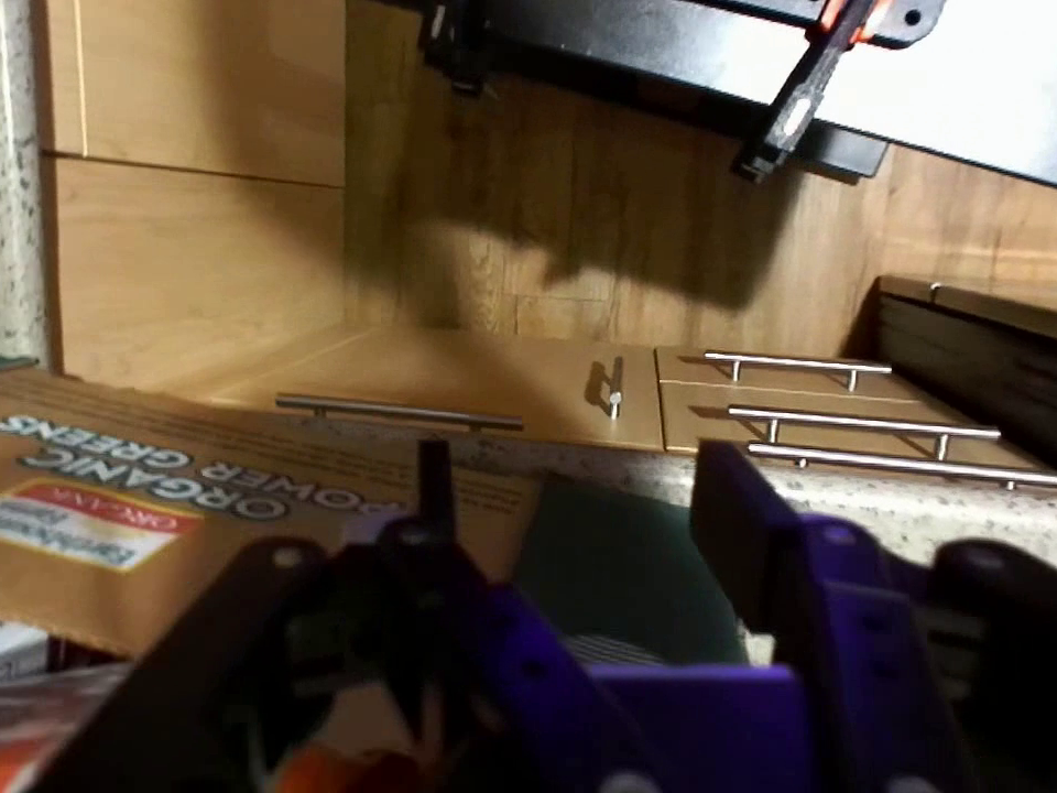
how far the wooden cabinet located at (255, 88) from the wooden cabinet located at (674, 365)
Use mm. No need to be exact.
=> I'd say 632 millimetres.
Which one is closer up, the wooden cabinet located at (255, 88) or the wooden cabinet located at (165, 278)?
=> The wooden cabinet located at (165, 278) is closer.
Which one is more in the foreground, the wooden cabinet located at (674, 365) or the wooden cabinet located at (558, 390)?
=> The wooden cabinet located at (558, 390) is in front.
